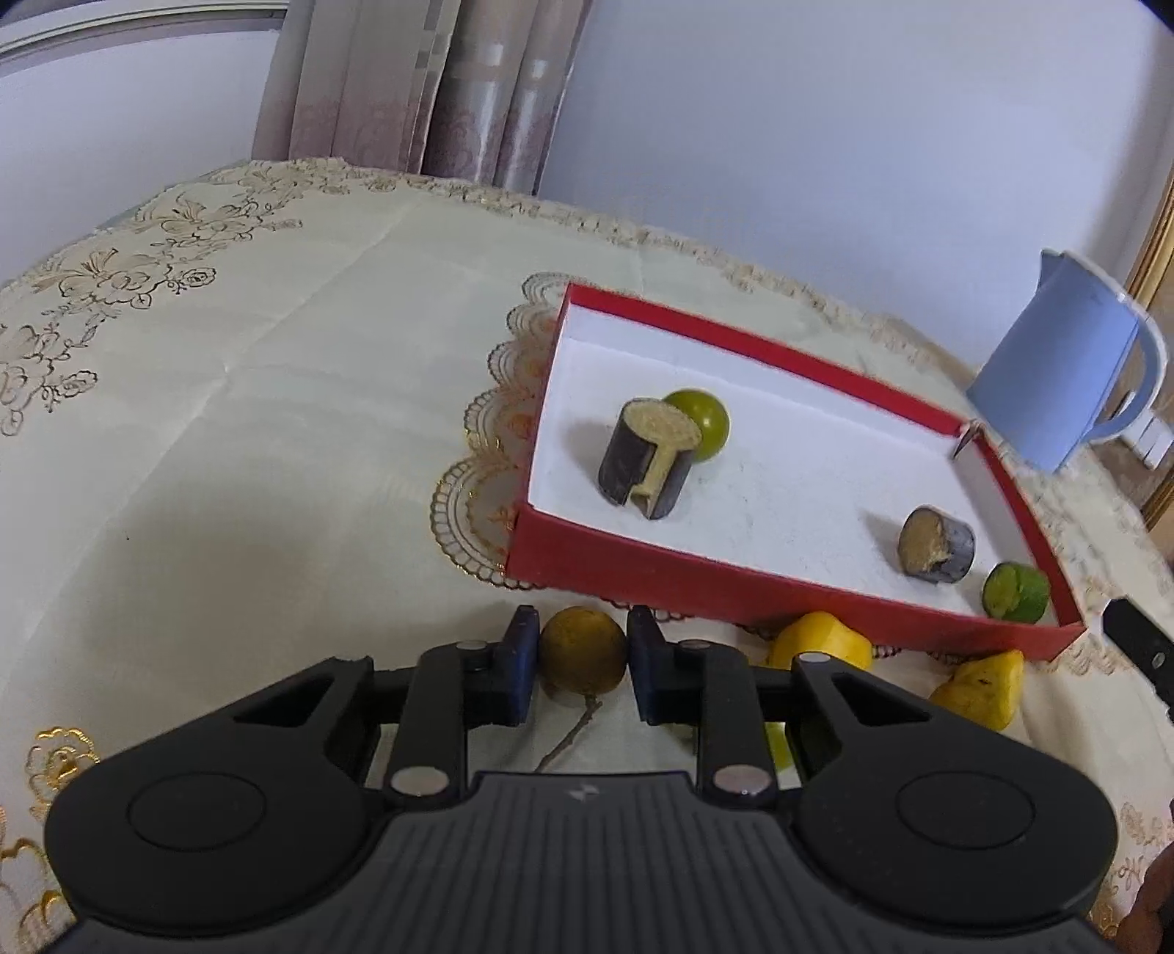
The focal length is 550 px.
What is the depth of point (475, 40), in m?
0.620
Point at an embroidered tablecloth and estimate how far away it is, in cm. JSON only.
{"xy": [257, 412], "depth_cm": 20.3}
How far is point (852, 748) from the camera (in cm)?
6.2
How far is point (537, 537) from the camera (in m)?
0.166
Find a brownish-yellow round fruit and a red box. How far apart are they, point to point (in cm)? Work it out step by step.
Brownish-yellow round fruit: at (584, 652), depth ≈ 13.0 cm
Red box: at (661, 580), depth ≈ 17.4 cm
Gap in the image plane ≈ 2.7 cm
Depth gap = 17.4 - 13.0 = 4.4 cm
Distance = √(gap in the image plane² + depth gap²) = √(2.7² + 4.4²) = 5.2 cm
